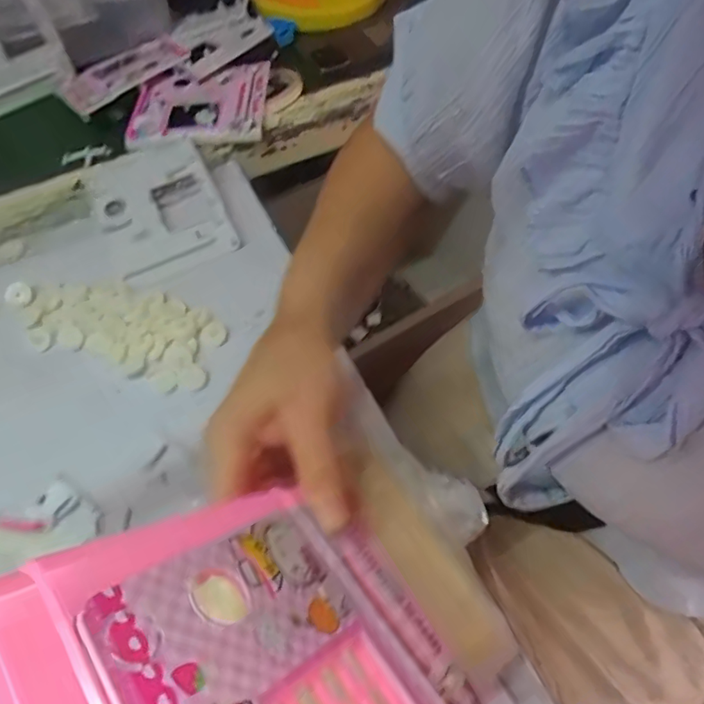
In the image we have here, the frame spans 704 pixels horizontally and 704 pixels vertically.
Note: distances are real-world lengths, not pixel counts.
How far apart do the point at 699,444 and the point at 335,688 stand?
0.18 m

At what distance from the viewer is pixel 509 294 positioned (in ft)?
1.01

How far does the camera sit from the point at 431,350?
55.9 centimetres

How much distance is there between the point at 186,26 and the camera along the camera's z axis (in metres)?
0.65

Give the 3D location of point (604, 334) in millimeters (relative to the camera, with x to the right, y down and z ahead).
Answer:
(124, -9, 252)

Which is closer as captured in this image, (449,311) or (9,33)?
(9,33)

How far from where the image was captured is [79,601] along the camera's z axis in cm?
14.6

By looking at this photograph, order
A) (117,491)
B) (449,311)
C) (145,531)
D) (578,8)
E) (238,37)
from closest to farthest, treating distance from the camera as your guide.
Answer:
(145,531), (578,8), (117,491), (238,37), (449,311)

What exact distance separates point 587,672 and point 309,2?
0.78 metres

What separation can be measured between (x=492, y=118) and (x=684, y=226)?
0.398 feet

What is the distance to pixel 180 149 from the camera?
0.52 meters

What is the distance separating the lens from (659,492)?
0.813 feet

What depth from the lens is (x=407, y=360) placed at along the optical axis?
73.3 cm

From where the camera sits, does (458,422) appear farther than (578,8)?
Yes

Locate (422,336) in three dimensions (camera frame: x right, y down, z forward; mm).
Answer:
(101, -22, 737)

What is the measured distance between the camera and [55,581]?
0.15 metres

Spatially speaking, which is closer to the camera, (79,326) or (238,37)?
(79,326)

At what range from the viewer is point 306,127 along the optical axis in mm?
563

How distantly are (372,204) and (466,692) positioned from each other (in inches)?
12.20

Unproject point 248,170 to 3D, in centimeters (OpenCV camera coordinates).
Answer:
(-11.3, -19.7, 56.0)

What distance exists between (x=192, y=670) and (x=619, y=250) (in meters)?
0.24

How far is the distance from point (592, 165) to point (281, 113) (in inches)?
15.98

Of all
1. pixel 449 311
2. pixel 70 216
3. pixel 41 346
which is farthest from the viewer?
pixel 449 311
